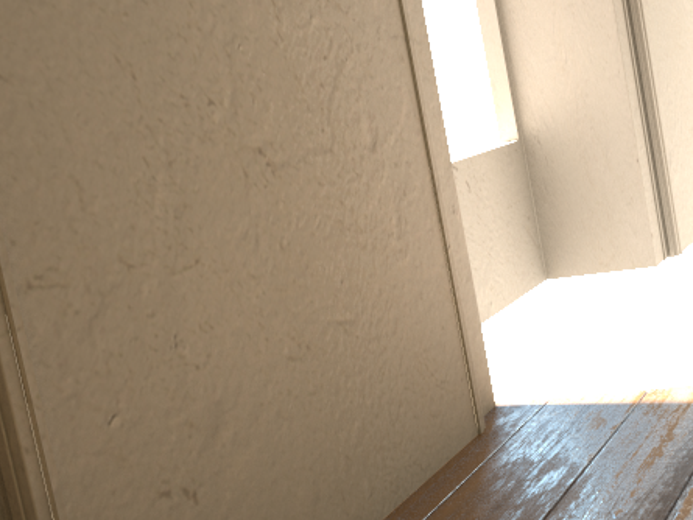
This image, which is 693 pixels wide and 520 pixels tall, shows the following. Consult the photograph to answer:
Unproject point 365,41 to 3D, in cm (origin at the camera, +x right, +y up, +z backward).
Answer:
(8, 95, -601)

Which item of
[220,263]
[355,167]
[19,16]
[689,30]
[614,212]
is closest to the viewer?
[19,16]

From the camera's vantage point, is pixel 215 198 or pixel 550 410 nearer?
pixel 215 198

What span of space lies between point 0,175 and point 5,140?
0.10 meters

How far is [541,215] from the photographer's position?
427 inches

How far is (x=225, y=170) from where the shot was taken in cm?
486

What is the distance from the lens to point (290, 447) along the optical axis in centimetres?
503

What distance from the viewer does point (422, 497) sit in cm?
580

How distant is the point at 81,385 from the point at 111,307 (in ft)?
0.91

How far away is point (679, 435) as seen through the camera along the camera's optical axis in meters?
5.91

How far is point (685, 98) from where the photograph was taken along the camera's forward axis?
38.8 ft

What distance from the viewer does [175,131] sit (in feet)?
15.1

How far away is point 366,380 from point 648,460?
122 cm

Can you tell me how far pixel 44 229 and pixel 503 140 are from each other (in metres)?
7.17

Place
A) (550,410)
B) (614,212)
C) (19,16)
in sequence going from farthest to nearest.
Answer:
(614,212)
(550,410)
(19,16)

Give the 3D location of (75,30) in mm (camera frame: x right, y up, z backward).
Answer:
(-792, 679, -4209)

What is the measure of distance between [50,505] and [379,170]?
8.37ft

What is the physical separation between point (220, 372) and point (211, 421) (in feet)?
0.57

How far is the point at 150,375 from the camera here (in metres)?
4.32

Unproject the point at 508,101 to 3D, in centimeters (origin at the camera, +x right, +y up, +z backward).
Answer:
(126, 123, -1071)

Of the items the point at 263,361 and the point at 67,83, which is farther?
the point at 263,361

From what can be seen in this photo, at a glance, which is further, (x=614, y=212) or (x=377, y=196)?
(x=614, y=212)

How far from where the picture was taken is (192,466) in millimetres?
4466
